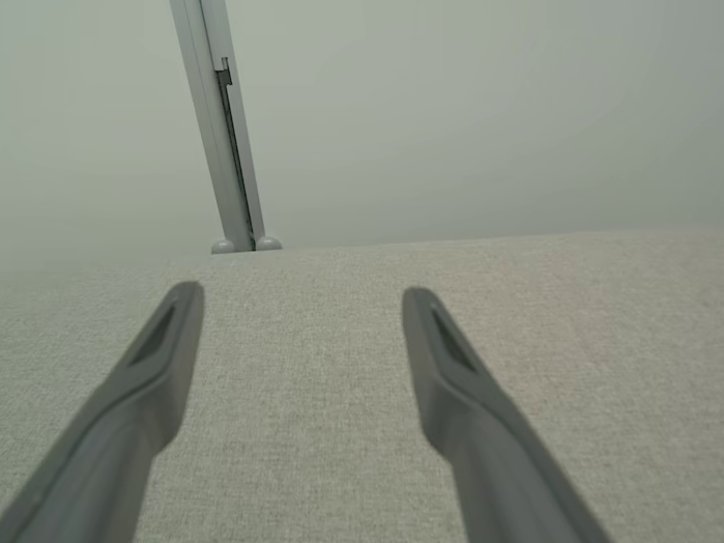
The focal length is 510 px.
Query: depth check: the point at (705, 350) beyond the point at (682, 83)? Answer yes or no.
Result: No.
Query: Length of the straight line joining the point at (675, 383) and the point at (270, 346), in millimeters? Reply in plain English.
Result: Roughly 223 millimeters.
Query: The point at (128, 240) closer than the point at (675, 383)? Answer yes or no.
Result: No.
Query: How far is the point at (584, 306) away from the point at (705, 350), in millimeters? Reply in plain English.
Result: Approximately 69 millimeters.
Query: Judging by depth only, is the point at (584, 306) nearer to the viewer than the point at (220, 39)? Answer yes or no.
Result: Yes.
